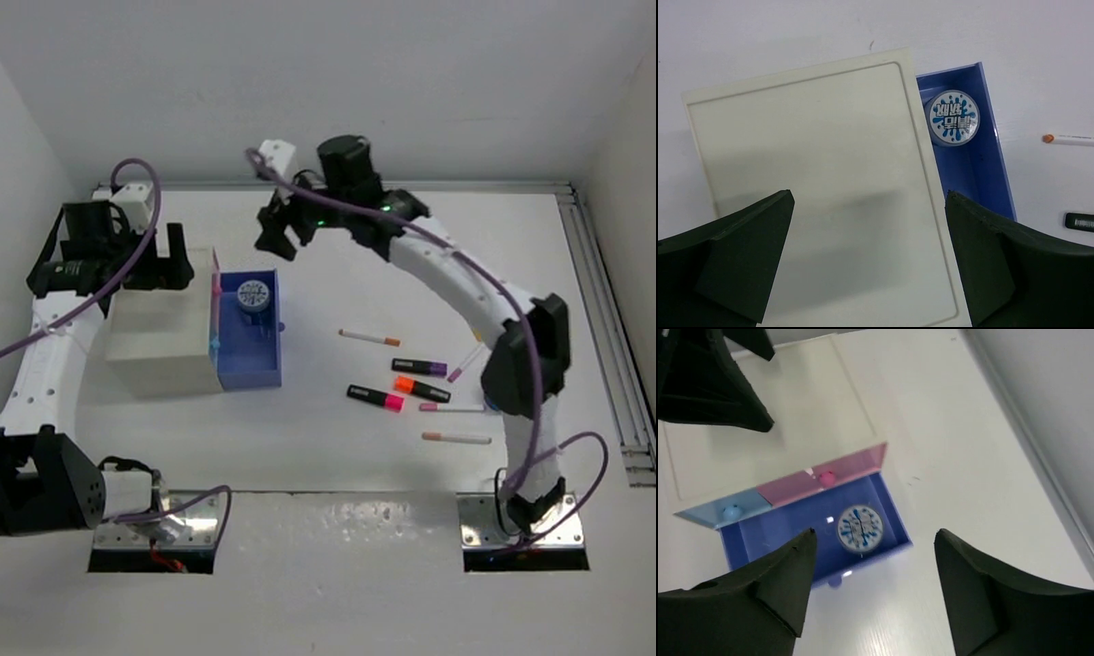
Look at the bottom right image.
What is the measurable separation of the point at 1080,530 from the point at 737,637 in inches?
21.44

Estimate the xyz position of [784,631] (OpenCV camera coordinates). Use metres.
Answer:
(-0.035, 0.049, 0.096)

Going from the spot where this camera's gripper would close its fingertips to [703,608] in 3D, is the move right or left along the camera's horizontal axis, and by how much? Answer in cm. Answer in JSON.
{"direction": "left", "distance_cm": 3.2}

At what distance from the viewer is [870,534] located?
350 mm

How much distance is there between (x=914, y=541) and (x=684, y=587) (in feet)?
1.11

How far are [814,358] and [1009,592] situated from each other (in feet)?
1.13

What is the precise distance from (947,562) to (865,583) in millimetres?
300

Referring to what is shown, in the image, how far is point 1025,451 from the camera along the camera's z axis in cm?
49.6

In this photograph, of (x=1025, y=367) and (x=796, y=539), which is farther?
(x=1025, y=367)

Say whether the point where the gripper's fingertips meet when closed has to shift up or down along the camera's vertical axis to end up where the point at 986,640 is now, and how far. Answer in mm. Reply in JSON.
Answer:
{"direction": "down", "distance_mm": 22}

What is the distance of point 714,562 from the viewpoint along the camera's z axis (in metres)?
0.39

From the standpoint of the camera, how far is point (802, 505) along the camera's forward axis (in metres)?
0.43

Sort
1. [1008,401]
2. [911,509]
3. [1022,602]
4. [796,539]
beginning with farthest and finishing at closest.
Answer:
[1008,401] → [911,509] → [796,539] → [1022,602]

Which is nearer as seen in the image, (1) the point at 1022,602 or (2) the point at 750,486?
(1) the point at 1022,602

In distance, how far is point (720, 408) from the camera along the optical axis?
7.39 inches

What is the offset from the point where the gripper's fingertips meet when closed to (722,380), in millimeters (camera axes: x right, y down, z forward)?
(-98, -95, 19)

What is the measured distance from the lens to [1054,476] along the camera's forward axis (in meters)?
0.49

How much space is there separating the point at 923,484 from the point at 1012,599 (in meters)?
0.40

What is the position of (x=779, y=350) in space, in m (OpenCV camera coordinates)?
(-0.125, -0.179, 0.327)

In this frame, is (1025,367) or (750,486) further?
(1025,367)

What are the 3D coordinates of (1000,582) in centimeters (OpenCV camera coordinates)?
(3.4, 2.4, 7.5)

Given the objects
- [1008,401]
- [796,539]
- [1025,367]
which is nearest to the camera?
[796,539]

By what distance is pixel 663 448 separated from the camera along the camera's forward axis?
0.893 feet

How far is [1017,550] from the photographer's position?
1.429ft

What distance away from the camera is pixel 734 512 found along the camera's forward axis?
294 millimetres

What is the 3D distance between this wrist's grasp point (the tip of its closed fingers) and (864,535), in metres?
0.20

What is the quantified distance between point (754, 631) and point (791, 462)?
22.9 cm
